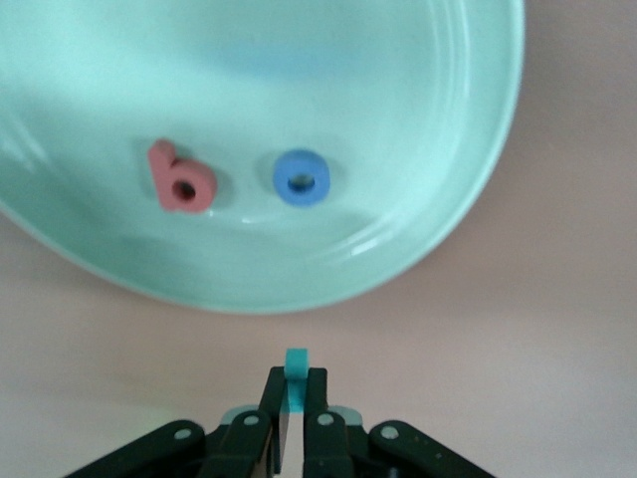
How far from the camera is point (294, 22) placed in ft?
0.429

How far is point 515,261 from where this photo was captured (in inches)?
8.47

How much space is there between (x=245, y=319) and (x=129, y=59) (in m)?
0.163

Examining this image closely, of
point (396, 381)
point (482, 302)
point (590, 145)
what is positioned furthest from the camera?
point (396, 381)

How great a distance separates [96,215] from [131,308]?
3.36 inches

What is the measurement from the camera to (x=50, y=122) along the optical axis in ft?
0.504

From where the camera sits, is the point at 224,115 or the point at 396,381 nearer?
the point at 224,115

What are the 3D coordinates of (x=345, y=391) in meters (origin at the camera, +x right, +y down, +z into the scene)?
(0.020, 0.121, 0.315)

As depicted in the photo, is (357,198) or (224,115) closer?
(224,115)

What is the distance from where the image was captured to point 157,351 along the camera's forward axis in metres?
0.278

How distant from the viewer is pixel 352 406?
0.332 m

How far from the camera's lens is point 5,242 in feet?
0.682

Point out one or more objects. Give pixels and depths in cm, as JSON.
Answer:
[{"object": "green plate", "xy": [418, 110], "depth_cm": 14.5}]

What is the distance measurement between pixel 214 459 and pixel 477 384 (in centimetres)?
27.0

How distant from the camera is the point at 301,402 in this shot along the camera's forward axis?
0.149m

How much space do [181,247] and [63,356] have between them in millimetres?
167

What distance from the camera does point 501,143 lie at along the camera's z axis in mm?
133

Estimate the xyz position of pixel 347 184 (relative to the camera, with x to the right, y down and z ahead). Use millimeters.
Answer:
(12, -26, 172)
